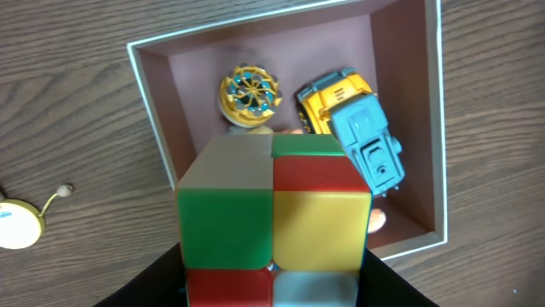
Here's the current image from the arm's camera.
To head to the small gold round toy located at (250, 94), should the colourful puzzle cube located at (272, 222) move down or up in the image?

Up.

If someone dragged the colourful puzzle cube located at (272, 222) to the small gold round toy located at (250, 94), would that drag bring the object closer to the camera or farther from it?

Farther.

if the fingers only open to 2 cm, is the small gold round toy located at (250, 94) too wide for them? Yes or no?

Yes.

